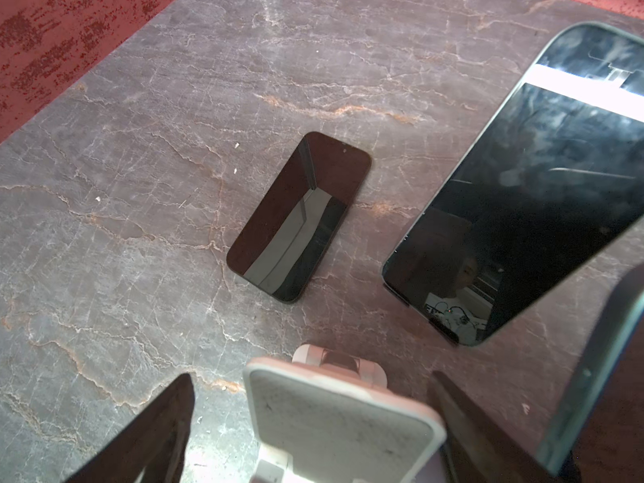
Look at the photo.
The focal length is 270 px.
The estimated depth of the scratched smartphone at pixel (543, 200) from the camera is 133 mm.
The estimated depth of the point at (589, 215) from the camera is 127 mm.
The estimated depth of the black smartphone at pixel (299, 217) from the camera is 235 mm.
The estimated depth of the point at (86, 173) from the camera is 264 mm.
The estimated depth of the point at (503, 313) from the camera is 157 mm.
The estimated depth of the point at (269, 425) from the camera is 110 mm.
